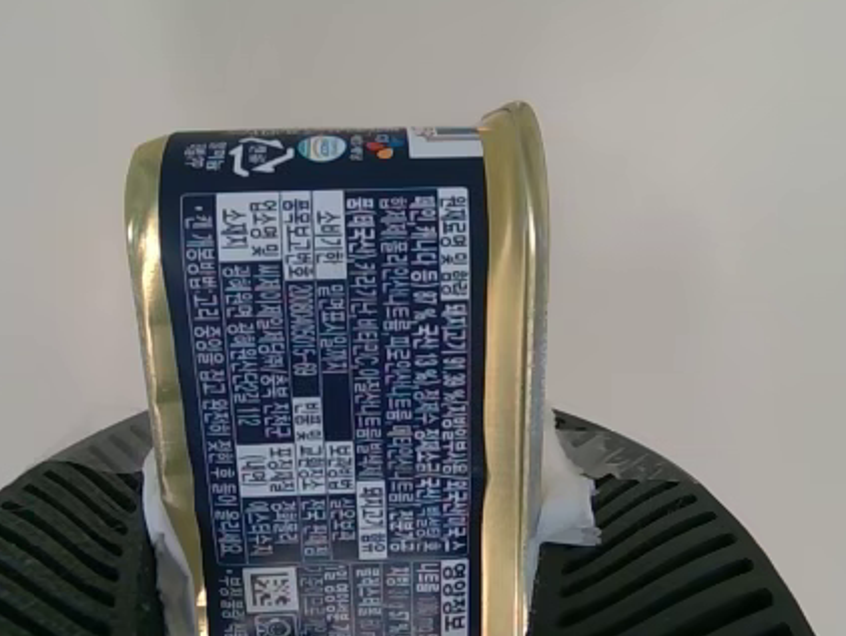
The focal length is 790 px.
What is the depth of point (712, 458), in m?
0.263
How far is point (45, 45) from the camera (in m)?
0.178
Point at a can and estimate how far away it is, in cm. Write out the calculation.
Position in the image: (341, 285)
Edges: (157, 454), (542, 419)
Size in pixels = √((542 - 157)² + (454 - 419)²) = 387 px
Actual size ≈ 4.5 cm
Distance = focal length × actual size / size in pixels = 790 × 4.5 / 387 = 9.2 cm
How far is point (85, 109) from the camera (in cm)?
18.4
